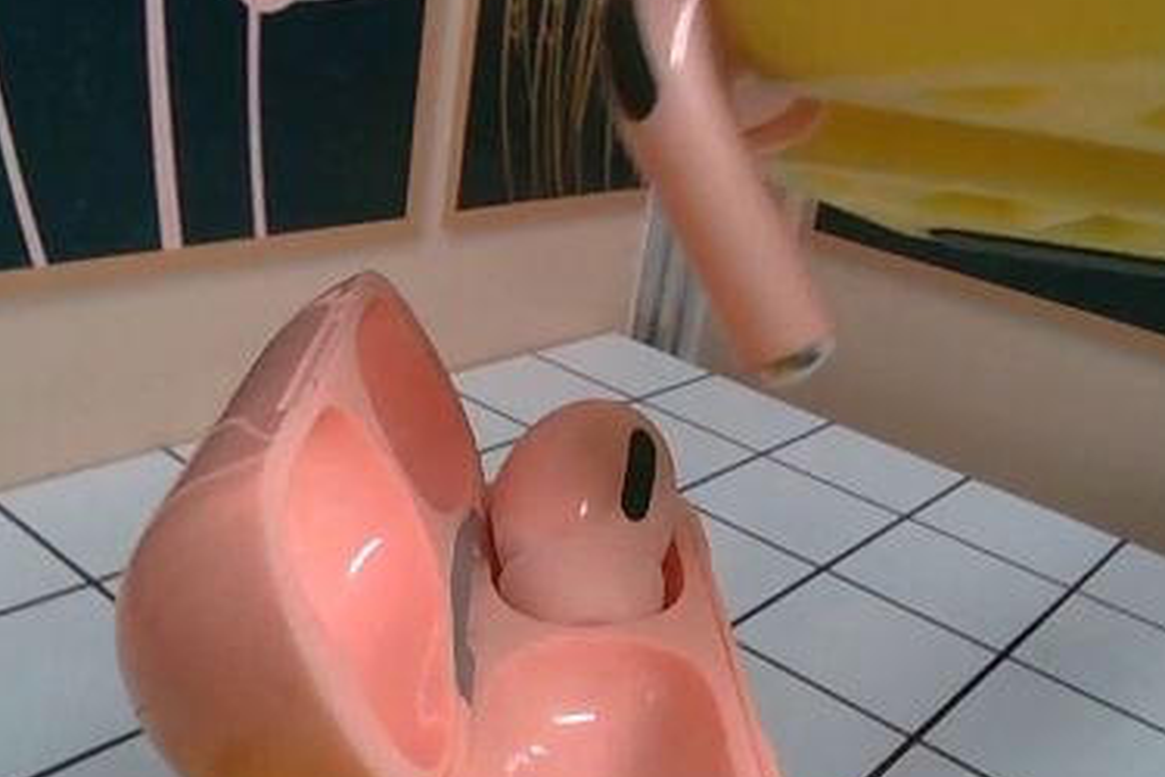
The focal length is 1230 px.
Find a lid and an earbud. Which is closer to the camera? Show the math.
Lid: pixel (296, 592), depth ≈ 6.2 cm
Earbud: pixel (579, 508), depth ≈ 9.3 cm
Depths: 6.2 < 9.3
Closer: lid
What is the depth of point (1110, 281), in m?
0.77
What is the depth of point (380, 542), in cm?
7.6
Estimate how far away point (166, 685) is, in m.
0.06
